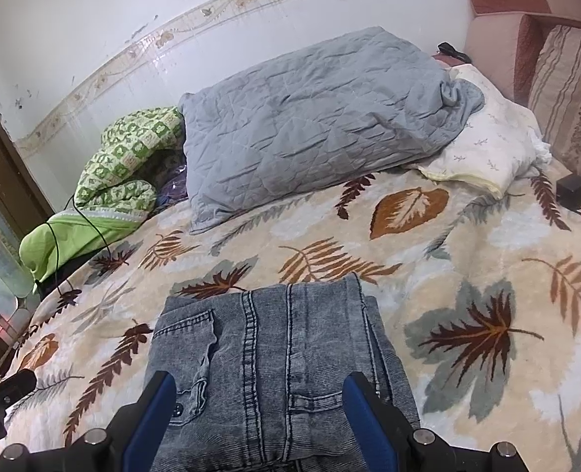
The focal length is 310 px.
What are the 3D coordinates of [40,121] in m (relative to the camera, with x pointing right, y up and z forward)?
(-1.062, 0.584, 0.949)

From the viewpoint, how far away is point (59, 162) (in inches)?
41.84

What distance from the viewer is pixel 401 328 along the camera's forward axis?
26.7 centimetres

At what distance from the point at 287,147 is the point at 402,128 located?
0.216 m

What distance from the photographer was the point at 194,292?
44.4cm

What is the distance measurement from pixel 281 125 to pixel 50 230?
0.627m

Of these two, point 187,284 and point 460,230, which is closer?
point 460,230

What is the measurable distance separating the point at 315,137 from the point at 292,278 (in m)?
0.284

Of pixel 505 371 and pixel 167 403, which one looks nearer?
pixel 167 403

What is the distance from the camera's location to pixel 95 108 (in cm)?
95.0

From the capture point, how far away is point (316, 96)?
57.8cm

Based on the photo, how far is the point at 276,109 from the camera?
1.978 feet

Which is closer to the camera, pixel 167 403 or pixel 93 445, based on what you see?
pixel 93 445

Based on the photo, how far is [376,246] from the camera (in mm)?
402

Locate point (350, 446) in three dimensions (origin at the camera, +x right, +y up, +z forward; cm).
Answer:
(4.2, -12.9, 15.7)

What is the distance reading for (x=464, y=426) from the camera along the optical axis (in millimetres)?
173

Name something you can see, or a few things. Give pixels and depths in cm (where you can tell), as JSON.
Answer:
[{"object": "leaf-print blanket", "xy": [499, 251], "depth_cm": 31.5}, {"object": "black charger", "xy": [572, 189]}, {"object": "cream pillow", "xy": [489, 147], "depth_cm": 42.0}]

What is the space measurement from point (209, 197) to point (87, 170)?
16.53 inches
